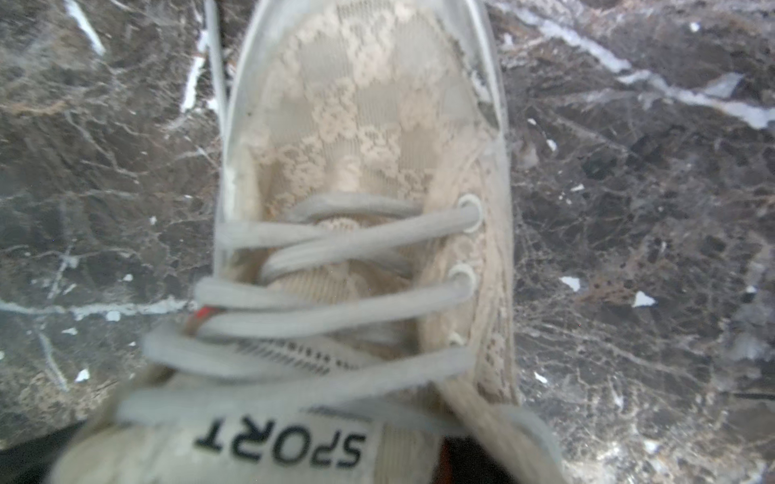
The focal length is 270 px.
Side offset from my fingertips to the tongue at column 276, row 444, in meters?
Left by 0.019 m.
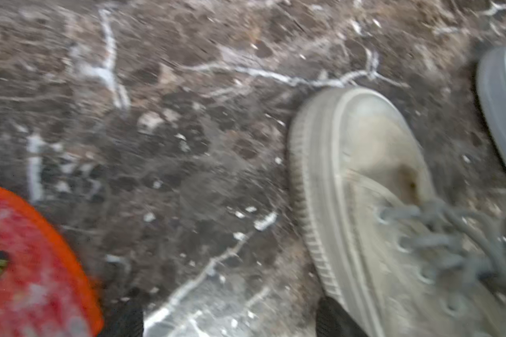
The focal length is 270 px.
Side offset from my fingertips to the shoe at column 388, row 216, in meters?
Right by 0.091 m.
